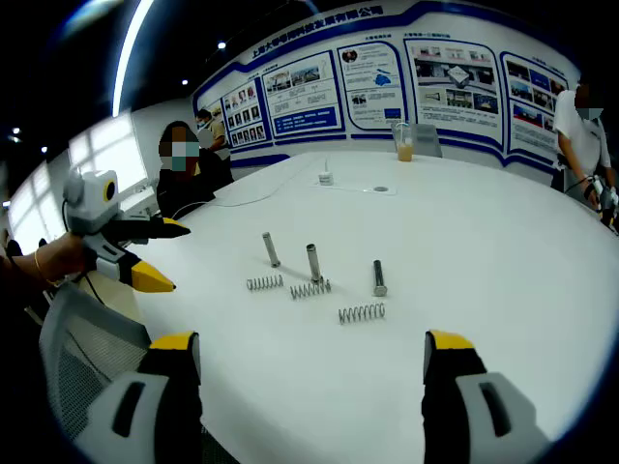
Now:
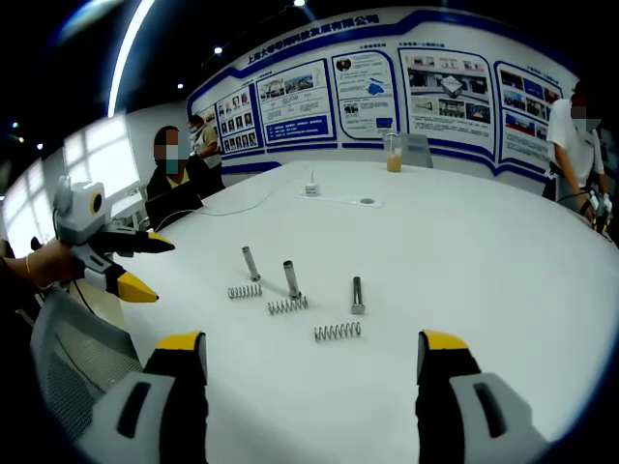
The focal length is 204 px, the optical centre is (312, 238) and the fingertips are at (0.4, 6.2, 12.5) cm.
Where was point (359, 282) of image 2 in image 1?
[380, 266]
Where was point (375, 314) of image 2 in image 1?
[397, 296]
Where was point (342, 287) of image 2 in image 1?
[363, 270]
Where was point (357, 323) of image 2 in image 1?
[381, 304]
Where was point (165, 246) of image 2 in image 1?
[182, 231]
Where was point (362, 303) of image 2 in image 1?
[384, 285]
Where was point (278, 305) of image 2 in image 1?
[300, 289]
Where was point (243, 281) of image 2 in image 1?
[263, 270]
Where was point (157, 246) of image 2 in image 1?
[173, 230]
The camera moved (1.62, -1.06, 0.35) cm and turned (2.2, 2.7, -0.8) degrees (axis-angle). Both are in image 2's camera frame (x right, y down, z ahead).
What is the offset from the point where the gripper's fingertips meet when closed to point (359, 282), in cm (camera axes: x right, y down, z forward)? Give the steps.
Same point in image 1: (380, 266)
Lens distortion: too large to triangulate
Depth ~ 26.4 cm
Right of the camera ~ 6.3 cm
Down from the camera ~ 5.9 cm
Offset = (right, down, depth) - fingertips = (6.3, 5.9, 26.4) - (0.4, 6.2, 12.5) = (5.9, -0.3, 13.9) cm
Is that point where the fingertips would close? no
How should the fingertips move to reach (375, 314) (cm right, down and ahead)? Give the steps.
Same point in image 1: (397, 296)
Lens distortion: too large to triangulate
Depth ~ 22.7 cm
Right of the camera ~ 7.6 cm
Down from the camera ~ 9.2 cm
Offset = (right, down, depth) - fingertips = (7.6, 9.2, 22.7) - (0.4, 6.2, 12.5) = (7.2, 3.0, 10.2) cm
Is that point where the fingertips would close? no
